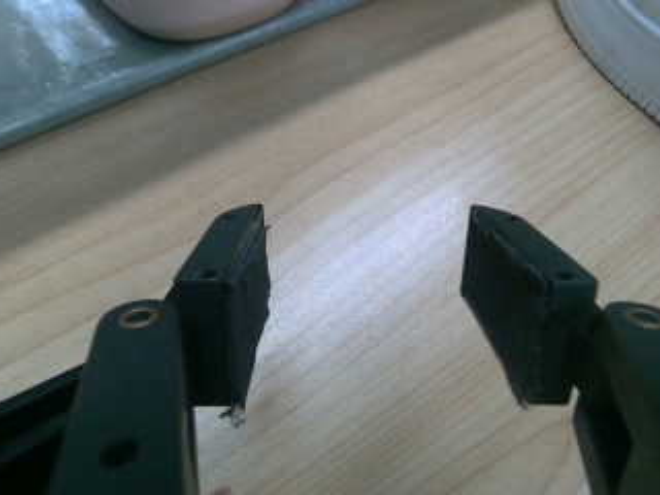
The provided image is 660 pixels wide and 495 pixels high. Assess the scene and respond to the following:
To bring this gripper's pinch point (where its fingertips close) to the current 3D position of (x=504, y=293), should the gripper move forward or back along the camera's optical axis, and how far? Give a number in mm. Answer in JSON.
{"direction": "back", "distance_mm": 21}

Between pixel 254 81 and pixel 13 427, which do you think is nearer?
pixel 13 427

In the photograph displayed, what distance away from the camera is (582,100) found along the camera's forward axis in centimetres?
21.5

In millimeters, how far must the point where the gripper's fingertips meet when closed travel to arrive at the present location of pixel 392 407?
58

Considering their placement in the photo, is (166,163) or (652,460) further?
(166,163)

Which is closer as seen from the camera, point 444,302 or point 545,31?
point 444,302

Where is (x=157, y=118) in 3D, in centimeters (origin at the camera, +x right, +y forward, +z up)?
(-7.1, 18.7, 5.3)

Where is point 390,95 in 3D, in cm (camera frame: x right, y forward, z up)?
(2.8, 20.5, 6.9)

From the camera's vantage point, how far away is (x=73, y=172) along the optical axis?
0.171 m

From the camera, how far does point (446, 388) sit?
145 mm

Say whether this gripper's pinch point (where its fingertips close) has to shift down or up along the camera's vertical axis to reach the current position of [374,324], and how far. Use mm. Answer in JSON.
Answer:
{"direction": "down", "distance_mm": 25}

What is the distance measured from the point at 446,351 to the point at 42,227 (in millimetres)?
148

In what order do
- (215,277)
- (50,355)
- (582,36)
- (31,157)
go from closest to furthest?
(215,277) < (50,355) < (31,157) < (582,36)

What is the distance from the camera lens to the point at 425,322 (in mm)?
156

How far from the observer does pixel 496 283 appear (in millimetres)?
94

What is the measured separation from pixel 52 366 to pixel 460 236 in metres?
0.147

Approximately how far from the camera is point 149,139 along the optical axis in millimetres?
181

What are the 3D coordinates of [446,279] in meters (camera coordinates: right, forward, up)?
(0.043, 0.164, -0.012)

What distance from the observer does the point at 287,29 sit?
0.701 ft

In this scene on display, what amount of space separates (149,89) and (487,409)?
7.20 inches

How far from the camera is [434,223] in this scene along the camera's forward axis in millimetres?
175

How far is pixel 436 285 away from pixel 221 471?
93 millimetres

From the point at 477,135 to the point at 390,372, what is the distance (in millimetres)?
114

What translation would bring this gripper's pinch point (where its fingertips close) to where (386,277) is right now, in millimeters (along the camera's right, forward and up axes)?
(9, 51, -9)

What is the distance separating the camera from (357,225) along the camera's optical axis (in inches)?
6.74

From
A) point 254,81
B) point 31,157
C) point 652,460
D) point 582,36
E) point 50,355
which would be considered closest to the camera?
point 652,460

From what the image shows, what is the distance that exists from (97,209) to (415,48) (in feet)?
0.536
